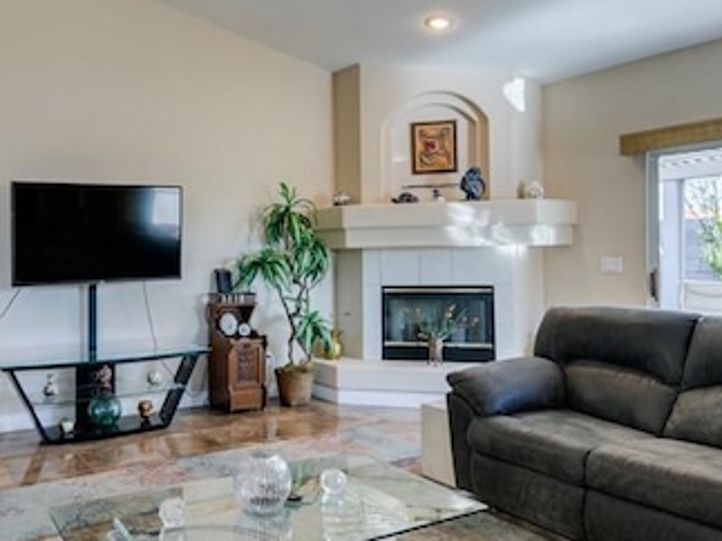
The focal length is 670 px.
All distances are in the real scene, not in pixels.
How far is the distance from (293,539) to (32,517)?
1601mm

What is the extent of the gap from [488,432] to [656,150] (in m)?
3.31

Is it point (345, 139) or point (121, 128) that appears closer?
point (121, 128)

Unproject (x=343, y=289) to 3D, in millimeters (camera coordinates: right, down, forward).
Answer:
(-185, 163, 6053)

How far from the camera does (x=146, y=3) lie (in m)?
4.97

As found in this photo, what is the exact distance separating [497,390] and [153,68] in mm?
3480

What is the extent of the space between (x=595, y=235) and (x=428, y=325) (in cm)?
158

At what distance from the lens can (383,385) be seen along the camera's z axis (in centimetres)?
553

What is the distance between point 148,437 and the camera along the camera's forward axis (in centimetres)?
443

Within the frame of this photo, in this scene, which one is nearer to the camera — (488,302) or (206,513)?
(206,513)

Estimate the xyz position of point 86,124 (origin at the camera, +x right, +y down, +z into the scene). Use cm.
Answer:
(-203, -109, 470)

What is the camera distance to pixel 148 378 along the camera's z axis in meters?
4.90

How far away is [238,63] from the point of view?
547 cm

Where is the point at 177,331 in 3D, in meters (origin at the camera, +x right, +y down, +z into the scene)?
(-1.45, 0.48, 5.17)

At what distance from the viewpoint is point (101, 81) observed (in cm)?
477

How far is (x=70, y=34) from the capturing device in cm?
462

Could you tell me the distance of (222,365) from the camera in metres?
5.12

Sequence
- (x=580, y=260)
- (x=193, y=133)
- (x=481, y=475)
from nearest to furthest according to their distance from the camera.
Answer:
(x=481, y=475) < (x=193, y=133) < (x=580, y=260)

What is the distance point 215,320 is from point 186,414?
0.74m

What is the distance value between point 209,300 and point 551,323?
2570mm

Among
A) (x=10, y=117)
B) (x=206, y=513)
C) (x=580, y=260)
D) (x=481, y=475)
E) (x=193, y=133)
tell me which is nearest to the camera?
(x=206, y=513)

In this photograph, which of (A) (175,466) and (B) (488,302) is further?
(B) (488,302)

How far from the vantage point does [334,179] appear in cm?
608
